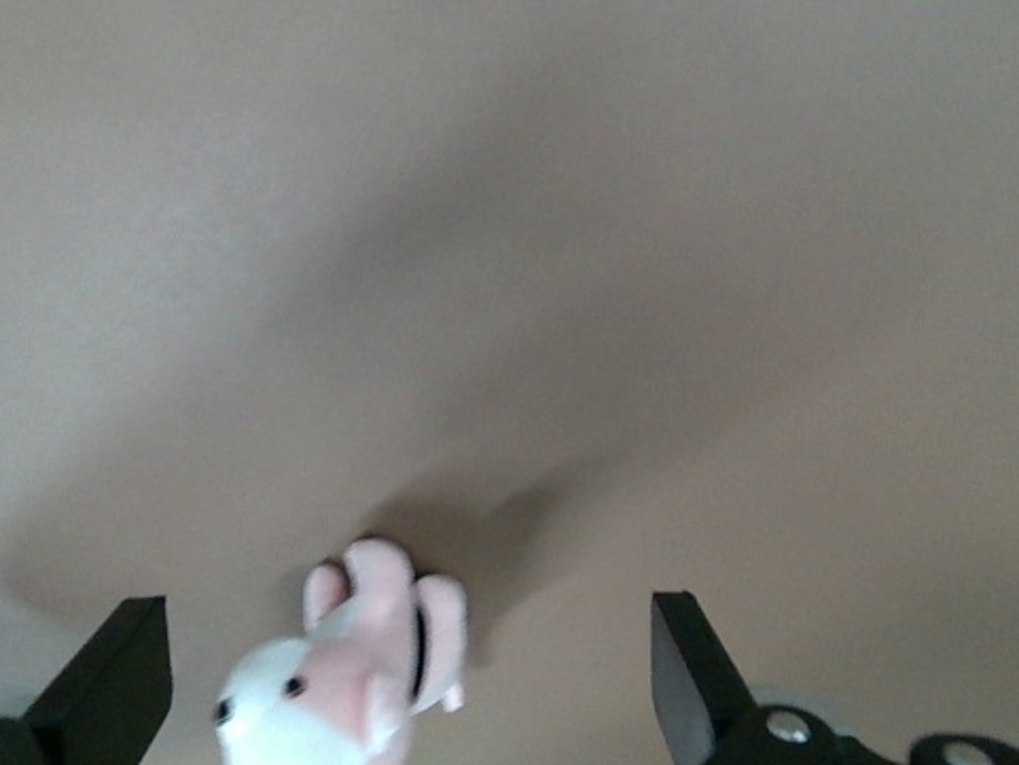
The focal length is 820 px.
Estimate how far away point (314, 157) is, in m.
0.44
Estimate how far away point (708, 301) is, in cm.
44.6
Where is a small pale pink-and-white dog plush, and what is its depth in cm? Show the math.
Pixel: (316, 708)
Endpoints: (277, 641), (409, 741)
Apparent size = √((409 - 277)² + (741 - 641)²) = 166 px
Physical size ≈ 9.6 cm
Distance = focal length × physical size / apparent size = 820 × 9.6 / 166 = 47.4 cm
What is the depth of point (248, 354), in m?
0.51
